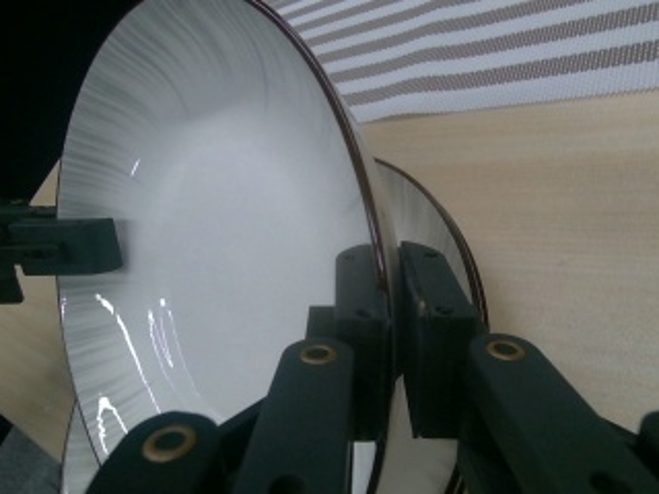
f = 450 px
**How far does the camera sit from pixel <167, 198>? [centimetres] Round it. Return JSON.**
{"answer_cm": 19}

**Please compare pixel <180, 73> and pixel <466, 91> and say which is nearer to the camera. Return JSON.**
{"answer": "pixel <180, 73>"}

**In this picture, how far from the camera is pixel <132, 252>? [centimetres] Round it. Return JSON.**
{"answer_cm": 20}

